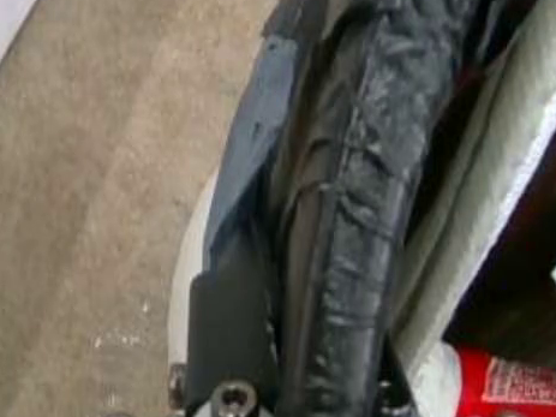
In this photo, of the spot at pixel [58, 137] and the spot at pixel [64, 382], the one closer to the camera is the spot at pixel [64, 382].
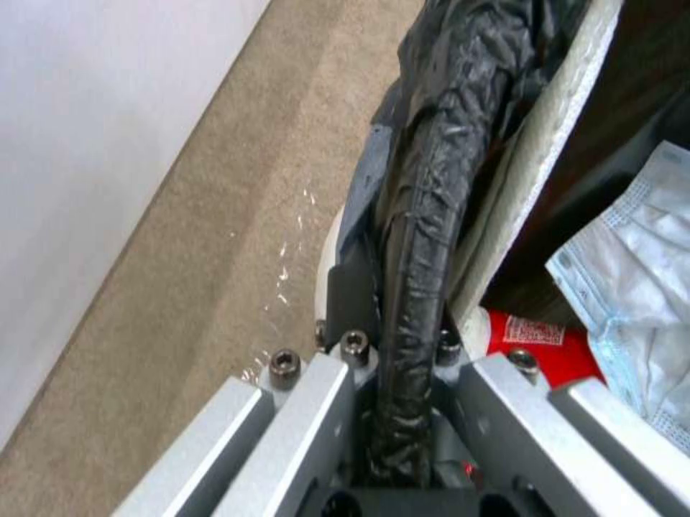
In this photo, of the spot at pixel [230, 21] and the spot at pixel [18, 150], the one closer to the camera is the spot at pixel [18, 150].
